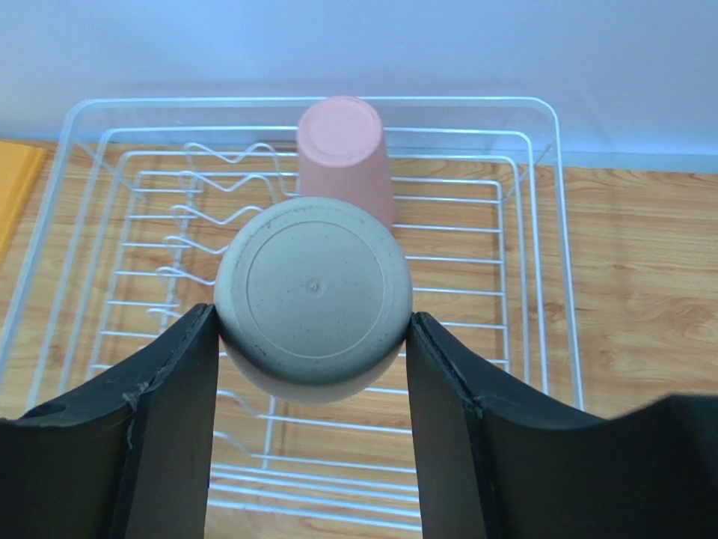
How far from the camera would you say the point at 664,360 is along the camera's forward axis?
1.392ft

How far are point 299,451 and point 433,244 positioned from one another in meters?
0.223

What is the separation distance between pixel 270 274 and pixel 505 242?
1.225ft

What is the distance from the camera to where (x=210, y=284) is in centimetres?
45.9

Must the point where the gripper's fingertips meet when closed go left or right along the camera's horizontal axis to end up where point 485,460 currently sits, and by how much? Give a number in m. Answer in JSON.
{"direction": "right", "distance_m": 0.033}

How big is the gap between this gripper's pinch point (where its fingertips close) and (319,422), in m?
0.287

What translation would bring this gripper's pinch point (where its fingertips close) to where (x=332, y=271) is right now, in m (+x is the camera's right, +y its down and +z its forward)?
(0.006, -0.016, -0.019)

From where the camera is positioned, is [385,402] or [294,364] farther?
[385,402]

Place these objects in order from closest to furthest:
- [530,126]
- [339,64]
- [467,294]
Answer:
[339,64]
[467,294]
[530,126]

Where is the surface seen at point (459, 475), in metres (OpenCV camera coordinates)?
(0.018, 0.036, 0.087)

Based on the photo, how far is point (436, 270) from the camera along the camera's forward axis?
45.6 cm

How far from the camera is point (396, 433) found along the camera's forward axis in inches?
16.10

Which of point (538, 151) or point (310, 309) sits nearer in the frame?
point (310, 309)

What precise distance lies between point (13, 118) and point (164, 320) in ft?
1.017

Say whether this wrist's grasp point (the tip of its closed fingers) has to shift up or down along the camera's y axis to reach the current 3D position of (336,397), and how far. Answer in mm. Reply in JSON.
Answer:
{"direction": "down", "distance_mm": 19}

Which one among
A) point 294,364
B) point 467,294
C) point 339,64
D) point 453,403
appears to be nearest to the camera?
point 453,403

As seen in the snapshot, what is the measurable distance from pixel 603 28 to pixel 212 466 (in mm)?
465

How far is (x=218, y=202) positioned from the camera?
0.493 meters

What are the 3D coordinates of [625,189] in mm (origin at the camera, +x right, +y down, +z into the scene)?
(252, -77, 479)

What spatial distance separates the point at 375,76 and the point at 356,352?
0.359 m

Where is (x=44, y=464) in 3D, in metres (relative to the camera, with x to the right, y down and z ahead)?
(-0.034, 0.021, 0.049)

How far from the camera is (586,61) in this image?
0.401 m

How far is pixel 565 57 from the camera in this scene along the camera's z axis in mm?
398

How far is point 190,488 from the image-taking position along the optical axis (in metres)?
0.100

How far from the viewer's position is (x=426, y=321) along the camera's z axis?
0.437 ft

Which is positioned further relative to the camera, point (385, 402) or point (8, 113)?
point (8, 113)

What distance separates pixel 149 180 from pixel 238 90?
0.144 m
